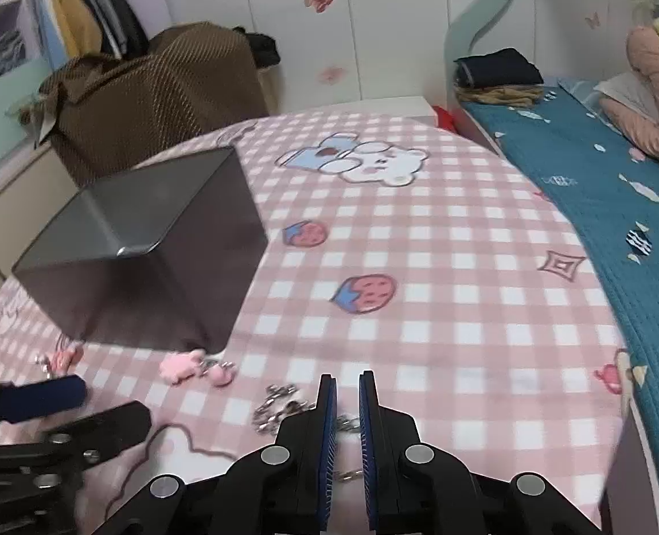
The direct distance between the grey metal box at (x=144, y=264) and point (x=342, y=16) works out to 151.1 centimetres.
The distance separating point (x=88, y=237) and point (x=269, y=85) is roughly 141.9 centimetres.
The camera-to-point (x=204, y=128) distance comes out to 81.6 centimetres.
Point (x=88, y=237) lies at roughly 23.1 centimetres from the camera.
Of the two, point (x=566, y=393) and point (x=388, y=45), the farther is point (x=388, y=45).
